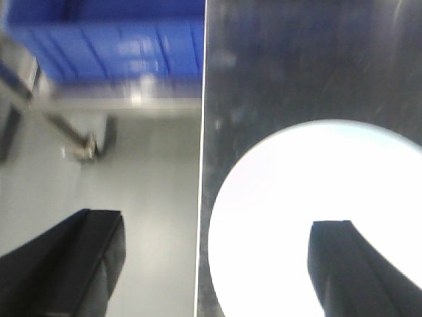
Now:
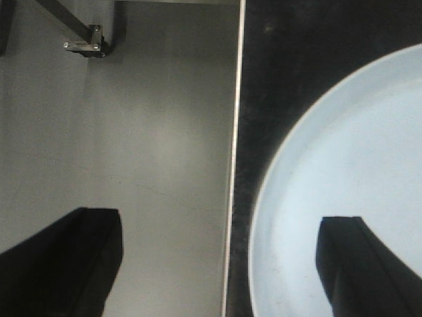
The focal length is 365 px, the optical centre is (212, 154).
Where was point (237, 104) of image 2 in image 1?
[200, 169]
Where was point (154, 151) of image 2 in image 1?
[138, 245]
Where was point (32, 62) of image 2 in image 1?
[29, 168]
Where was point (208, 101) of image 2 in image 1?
[188, 197]
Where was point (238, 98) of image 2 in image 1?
[200, 166]
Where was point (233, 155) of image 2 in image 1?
[198, 198]
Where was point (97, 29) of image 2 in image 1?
[91, 137]
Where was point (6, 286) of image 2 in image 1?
on the gripper
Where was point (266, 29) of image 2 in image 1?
[215, 128]
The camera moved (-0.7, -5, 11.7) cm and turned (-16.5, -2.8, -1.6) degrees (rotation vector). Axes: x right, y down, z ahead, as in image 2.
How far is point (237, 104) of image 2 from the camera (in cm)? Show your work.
Match in image 1: (200, 169)
Lens distortion: small
With the camera's turn undone = (200, 169) rotated by (16.5, 2.8, 1.6) degrees = (219, 62)
Shift in y = 62 - 104 = -42 px
Pixels from centre = 62 - 154 = -92 px
Depth = (focal length * move down - pixels from centre * move ahead) / shift = (365 * (-5) - (-92) * 11.7) / (-42) = (-1825 - (-1076.4)) / (-42) = -748.6 / (-42) = 17.8 cm
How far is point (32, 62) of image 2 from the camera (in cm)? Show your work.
Match in image 1: (29, 168)
Lens distortion: small
With the camera's turn undone = (29, 168) rotated by (16.5, 2.8, 1.6) degrees = (47, 57)
Shift in x = 47 - 32 = 15 px
Pixels from centre = 47 - 212 = -165 px
Depth = (focal length * move right - pixels from centre * move ahead) / shift = (365 * (-0.7) - (-165) * 11.7) / 15 = (-255.5 - (-1930.5)) / 15 = 1675 / 15 = 111.7 cm
